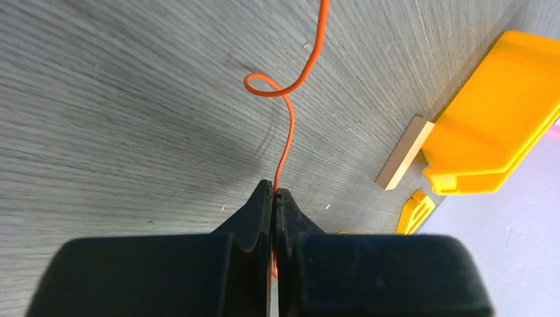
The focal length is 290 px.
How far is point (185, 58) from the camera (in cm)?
9.8
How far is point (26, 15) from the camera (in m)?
0.068
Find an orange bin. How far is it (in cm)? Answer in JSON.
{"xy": [502, 111], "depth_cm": 26.9}
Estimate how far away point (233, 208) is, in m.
0.160
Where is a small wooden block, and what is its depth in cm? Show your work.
Position in the image: (420, 127)
Opposite edges: (383, 188), (425, 120)
Size in the image = sqrt((425 - 383)^2 + (188 - 120)^2) = 80 px
Real size ≈ 7.4 cm
Depth = focal length * real size / size in the image = 290 * 7.4 / 80 = 26.8 cm
